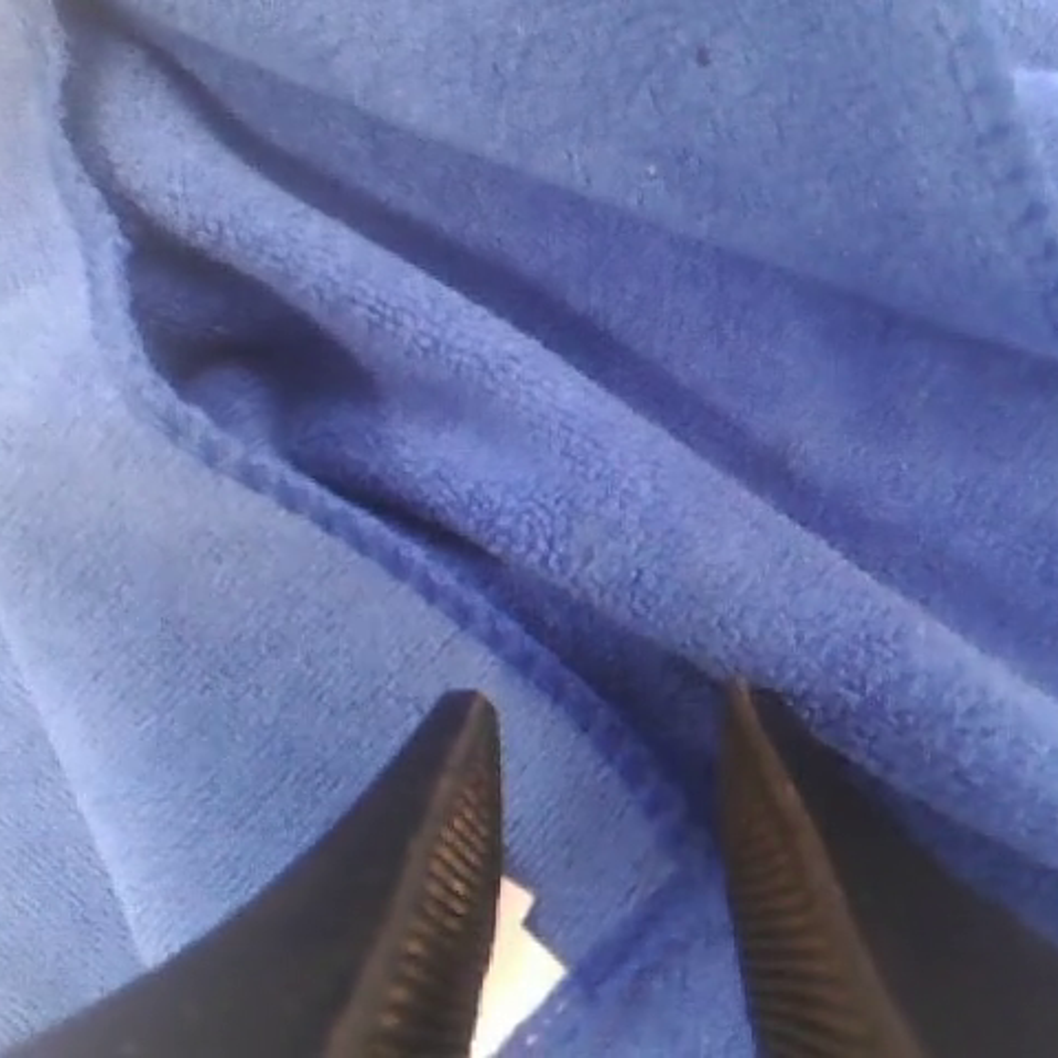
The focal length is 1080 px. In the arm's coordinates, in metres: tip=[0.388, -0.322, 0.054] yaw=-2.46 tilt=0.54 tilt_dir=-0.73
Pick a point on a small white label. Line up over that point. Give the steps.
Small white label: pixel (514, 970)
Spot straight below the gripper: (609, 768)
Error right in the picture ≈ -0.010 m
Error up in the picture ≈ -0.022 m
Picture right, in the arm's axes = (cos(yaw), sin(yaw)) = (cos(-2.46), sin(-2.46)) = (-0.777, -0.630)
Picture up, in the arm's axes = (-sin(yaw), cos(yaw)) = (0.630, -0.777)
Move = error right × picture right + error up × picture up = -0.010 × (-0.777, -0.630) + (-0.022) × (0.630, -0.777) = (-0.006, 0.023) m
Target = tip + move = (0.388, -0.322) + (-0.006, 0.023) = (0.382, -0.299) m
Distance to move = √((-0.006)² + 0.023²) = 0.024 m
Lined up to begin with (within 0.02 m)? 0.024 ≥ 0.02, so no
